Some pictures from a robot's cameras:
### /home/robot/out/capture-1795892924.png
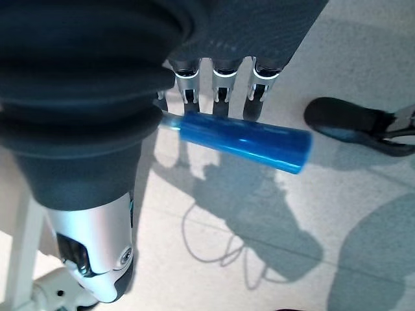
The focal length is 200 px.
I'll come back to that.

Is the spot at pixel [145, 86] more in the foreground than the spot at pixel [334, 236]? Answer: Yes
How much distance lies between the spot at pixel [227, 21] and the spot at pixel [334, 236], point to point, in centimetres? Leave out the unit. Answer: 55.3
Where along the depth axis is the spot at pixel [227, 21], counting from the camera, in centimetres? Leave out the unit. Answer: 7.1
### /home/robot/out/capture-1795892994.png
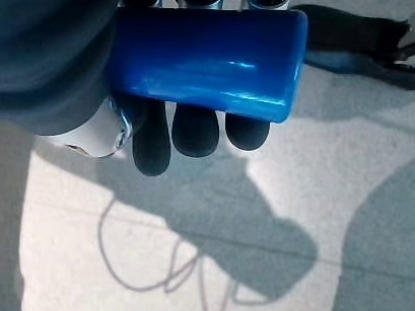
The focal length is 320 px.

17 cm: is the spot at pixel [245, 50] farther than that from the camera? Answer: No
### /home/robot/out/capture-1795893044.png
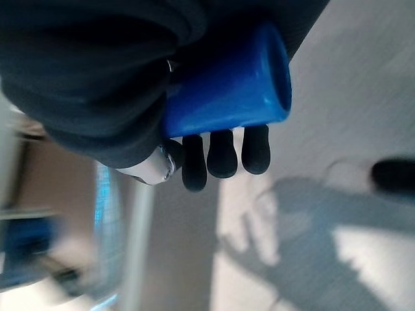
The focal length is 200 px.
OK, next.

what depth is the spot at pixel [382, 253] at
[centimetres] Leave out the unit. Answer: 18.4
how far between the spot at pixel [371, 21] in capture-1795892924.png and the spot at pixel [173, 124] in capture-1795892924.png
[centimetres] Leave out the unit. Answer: 58.4
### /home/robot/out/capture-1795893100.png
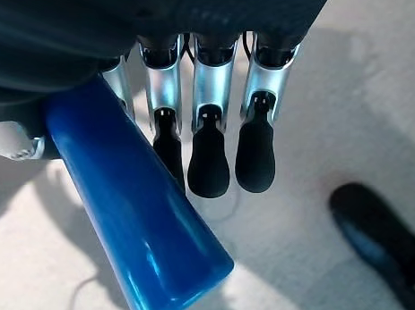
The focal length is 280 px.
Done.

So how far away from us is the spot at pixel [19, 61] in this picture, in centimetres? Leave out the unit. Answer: 6.1
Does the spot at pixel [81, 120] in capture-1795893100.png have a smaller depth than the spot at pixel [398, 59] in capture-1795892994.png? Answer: Yes
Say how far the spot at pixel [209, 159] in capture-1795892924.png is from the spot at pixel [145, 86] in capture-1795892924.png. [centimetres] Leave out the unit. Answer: 46.3
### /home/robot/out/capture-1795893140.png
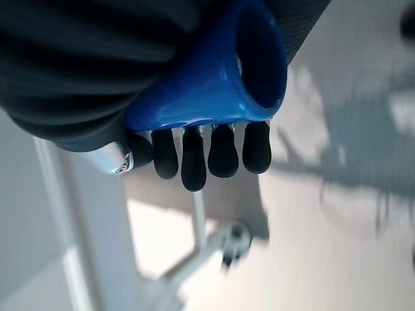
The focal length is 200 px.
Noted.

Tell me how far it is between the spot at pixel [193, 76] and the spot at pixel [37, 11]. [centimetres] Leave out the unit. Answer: 4.0
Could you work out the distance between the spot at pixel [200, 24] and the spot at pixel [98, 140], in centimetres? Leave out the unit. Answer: 6.2
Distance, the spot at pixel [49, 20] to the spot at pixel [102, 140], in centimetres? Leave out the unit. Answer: 5.5
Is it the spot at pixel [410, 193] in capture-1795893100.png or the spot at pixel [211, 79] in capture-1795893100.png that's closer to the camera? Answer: spot at pixel [211, 79] in capture-1795893100.png
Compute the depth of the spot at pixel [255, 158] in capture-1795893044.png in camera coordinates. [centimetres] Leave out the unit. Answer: 12.5
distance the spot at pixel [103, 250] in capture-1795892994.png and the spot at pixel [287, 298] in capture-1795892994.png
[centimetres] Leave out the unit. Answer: 28.8
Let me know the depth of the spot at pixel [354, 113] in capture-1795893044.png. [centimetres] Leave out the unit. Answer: 20.0
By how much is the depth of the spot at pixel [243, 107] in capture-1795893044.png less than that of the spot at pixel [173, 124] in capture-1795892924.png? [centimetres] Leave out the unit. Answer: 8.4
